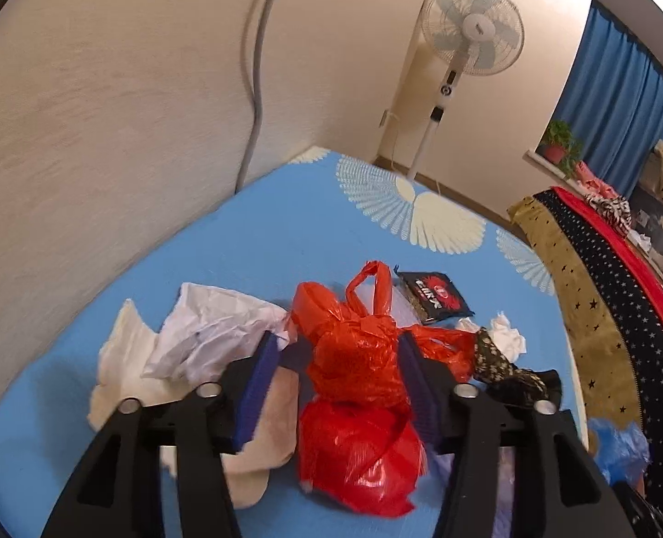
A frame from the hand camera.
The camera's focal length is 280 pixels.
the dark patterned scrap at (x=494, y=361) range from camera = 17 centimeters
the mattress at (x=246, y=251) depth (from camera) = 25 centimeters
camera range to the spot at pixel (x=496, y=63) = 78 centimeters
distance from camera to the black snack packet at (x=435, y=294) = 26 centimeters
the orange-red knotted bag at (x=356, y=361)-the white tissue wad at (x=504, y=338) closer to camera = the orange-red knotted bag
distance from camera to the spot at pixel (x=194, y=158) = 22 centimeters
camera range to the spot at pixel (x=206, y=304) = 18 centimeters
